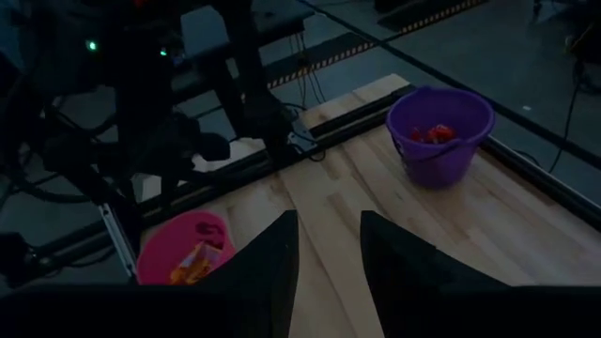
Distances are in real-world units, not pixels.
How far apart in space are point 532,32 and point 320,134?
2.733 meters

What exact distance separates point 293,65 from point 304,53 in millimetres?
277

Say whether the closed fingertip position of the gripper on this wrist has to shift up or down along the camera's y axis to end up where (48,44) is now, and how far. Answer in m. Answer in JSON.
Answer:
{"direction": "up", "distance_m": 0.121}

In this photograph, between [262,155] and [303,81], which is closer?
[262,155]

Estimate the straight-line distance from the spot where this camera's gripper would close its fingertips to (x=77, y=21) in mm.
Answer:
270

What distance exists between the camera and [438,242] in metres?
0.495

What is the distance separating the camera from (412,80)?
240.0cm

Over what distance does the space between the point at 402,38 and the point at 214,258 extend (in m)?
3.061

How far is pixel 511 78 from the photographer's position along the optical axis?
2.129 m

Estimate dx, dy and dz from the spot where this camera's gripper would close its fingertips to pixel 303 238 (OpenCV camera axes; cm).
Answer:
(-0.9, 10.7, 46.0)

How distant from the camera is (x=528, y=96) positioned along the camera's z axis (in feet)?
6.432

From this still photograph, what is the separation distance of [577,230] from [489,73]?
218.4cm

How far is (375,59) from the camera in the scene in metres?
2.770

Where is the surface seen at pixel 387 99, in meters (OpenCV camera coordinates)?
(0.216, -0.184, 0.783)

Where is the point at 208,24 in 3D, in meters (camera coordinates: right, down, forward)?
(-0.364, -0.563, 1.172)

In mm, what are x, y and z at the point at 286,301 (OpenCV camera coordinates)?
(-4, 33, 76)

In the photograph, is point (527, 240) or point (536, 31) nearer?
point (527, 240)

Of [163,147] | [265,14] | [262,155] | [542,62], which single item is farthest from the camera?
[542,62]

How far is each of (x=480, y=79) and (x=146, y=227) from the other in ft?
7.817

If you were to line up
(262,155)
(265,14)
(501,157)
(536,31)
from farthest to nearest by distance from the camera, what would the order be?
(536,31), (265,14), (262,155), (501,157)

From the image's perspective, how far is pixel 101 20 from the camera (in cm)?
26.2

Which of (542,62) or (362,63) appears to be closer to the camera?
(542,62)

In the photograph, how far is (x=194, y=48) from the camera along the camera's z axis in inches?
40.11

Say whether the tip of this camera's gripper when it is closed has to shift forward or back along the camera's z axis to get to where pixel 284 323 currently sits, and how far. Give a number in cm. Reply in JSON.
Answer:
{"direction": "back", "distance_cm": 3.6}

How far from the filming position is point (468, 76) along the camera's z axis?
227.6 cm

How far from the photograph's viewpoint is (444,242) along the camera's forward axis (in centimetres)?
49.3

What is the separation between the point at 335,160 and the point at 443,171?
0.245 m
